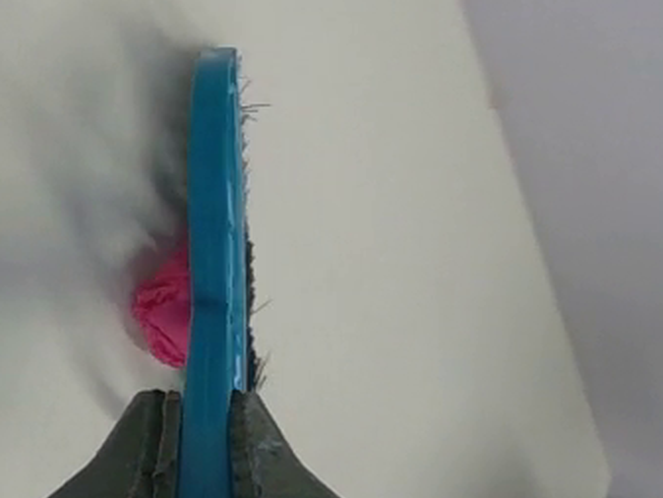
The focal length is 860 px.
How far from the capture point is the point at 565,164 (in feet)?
1.386

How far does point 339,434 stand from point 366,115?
4.59 inches

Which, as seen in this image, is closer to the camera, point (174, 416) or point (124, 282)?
point (174, 416)

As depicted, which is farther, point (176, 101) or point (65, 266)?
point (176, 101)

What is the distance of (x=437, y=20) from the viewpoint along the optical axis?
348mm

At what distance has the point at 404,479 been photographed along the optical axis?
36.8 centimetres

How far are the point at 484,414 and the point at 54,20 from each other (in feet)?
1.029

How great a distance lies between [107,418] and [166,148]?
0.238 feet

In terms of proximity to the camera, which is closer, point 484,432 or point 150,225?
point 150,225

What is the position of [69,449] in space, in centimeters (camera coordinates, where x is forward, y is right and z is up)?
(20.4, -6.4, -5.0)

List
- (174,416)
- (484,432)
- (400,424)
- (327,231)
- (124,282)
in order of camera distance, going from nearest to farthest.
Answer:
1. (174,416)
2. (124,282)
3. (327,231)
4. (400,424)
5. (484,432)

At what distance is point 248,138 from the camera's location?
0.253 metres

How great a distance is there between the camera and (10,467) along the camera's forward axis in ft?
0.621

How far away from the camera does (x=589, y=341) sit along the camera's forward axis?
0.529 meters

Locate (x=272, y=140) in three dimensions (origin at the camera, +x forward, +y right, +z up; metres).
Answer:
(0.264, -0.018, 0.033)

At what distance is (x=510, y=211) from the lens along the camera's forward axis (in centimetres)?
43.5

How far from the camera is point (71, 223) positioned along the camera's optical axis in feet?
0.652

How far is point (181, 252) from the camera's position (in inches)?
9.13

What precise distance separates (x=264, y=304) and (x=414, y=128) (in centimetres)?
11.0

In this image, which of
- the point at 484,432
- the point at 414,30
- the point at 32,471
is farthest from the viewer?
the point at 484,432

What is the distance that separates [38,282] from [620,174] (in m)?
0.307

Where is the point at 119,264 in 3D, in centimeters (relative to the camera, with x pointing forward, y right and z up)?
(21.3, -5.3, -0.4)

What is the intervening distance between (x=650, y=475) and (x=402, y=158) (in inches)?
15.75
